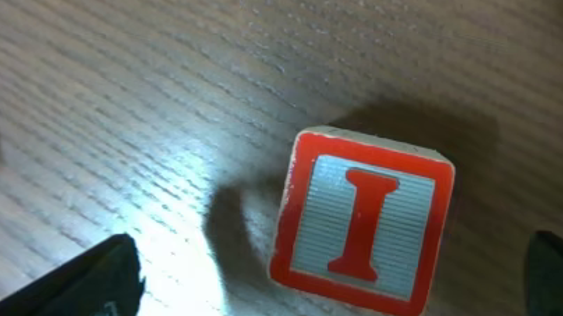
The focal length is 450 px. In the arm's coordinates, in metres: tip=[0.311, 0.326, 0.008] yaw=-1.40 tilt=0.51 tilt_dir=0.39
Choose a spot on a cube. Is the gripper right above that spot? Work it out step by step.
Cube: pixel (367, 194)
Spot straight below the gripper: (323, 269)
Gap right in the picture ~ 0.009 m
Gap up in the picture ~ 0.018 m
Picture right, in the arm's axes = (cos(yaw), sin(yaw)) = (cos(-1.40), sin(-1.40)) = (0.170, -0.985)
Picture up, in the arm's axes = (-sin(yaw), cos(yaw)) = (0.985, 0.170)
Move = gap right * picture right + gap up * picture up = 0.009 * (0.170, -0.985) + 0.018 * (0.985, 0.170) = (0.019, -0.006) m
Target = tip + move = (0.311, 0.326) + (0.019, -0.006) = (0.330, 0.320) m
Length of the move = sqrt(0.019**2 + (-0.006)**2) = 0.01992 m
Lined up (within 0.02 m)? 0.01992 < 0.02, so yes
